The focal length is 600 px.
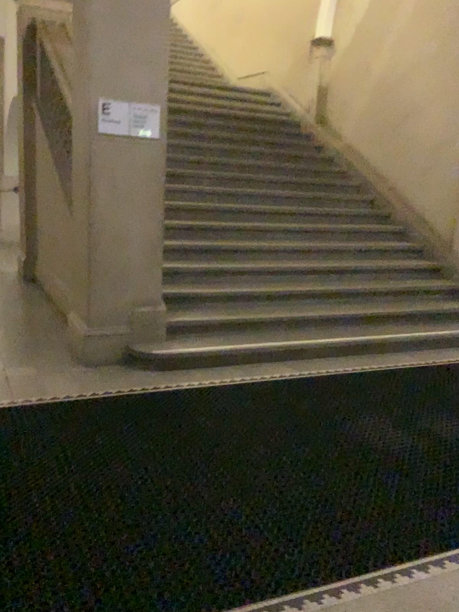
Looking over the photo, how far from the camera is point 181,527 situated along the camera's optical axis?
244 centimetres

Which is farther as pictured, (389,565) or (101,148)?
(101,148)

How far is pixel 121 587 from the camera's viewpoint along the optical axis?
2.06 meters

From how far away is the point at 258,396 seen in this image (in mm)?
3995

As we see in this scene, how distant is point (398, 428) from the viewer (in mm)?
3581

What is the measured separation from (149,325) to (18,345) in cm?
103

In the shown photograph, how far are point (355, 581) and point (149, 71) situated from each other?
3342mm

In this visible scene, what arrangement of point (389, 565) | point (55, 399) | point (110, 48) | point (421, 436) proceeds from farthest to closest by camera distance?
point (110, 48)
point (55, 399)
point (421, 436)
point (389, 565)

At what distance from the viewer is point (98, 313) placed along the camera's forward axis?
14.4 feet

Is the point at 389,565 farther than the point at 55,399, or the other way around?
the point at 55,399

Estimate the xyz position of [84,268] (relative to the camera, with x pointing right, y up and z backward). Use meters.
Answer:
(-1.05, 0.27, -4.39)

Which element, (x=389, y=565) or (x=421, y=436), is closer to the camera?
(x=389, y=565)

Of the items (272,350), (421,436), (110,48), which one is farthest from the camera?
(272,350)

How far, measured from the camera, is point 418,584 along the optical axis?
2181 mm

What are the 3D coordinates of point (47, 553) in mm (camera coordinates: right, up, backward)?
(-672, -913, -2220)

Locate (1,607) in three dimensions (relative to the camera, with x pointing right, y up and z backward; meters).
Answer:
(-0.73, -0.97, -1.93)

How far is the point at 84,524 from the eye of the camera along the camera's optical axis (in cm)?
241

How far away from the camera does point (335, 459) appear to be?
123 inches

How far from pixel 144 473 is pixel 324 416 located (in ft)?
4.23

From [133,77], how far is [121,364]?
78.8 inches

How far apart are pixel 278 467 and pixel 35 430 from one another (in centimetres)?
132

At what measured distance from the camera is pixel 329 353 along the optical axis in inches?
193

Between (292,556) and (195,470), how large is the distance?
785mm
